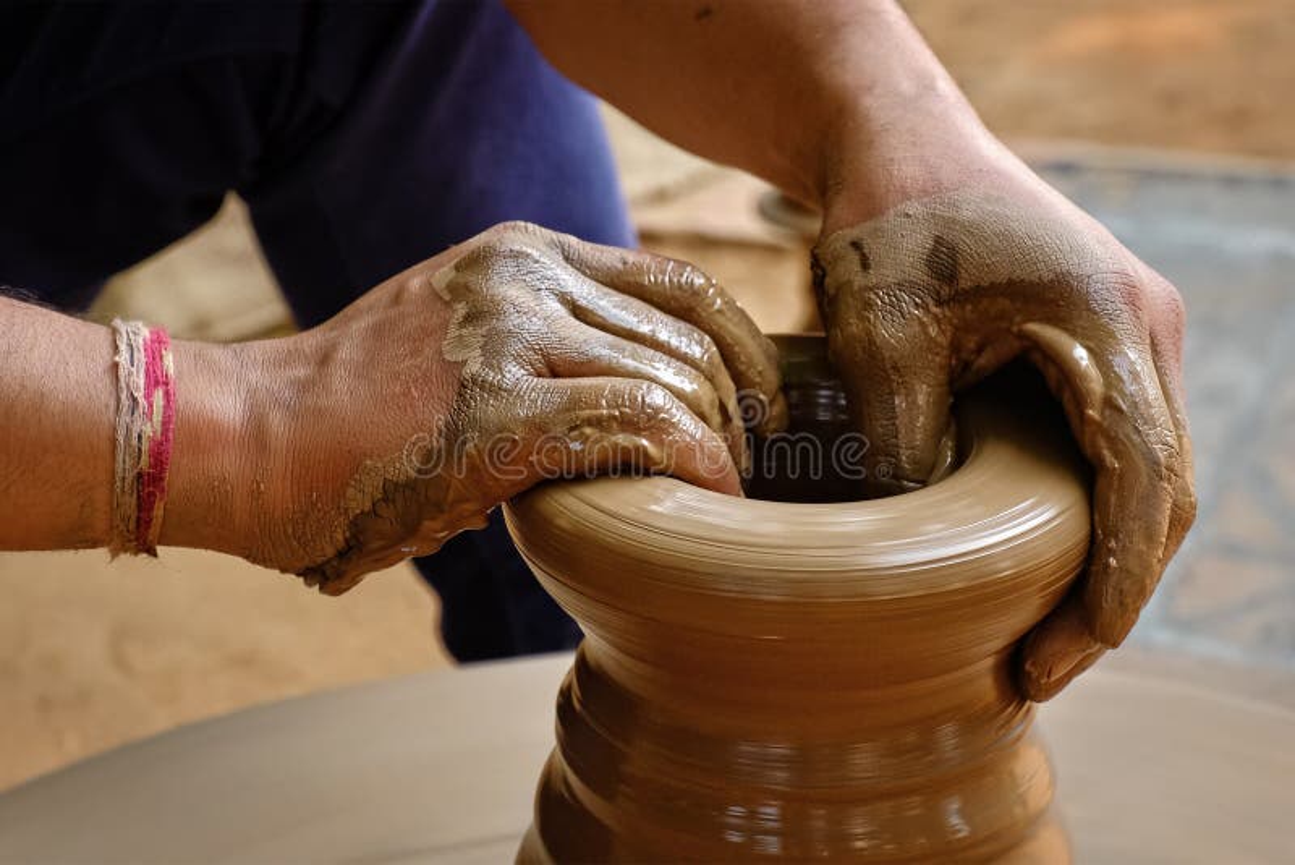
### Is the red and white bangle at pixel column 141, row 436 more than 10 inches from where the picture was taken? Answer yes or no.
Yes.

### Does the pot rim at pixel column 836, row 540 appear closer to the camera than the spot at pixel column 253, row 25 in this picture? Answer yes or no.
Yes.

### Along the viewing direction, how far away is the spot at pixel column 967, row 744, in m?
0.686 meters.

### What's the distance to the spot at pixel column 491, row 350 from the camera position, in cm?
71.6 centimeters.

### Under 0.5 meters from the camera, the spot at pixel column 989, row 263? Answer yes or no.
No.

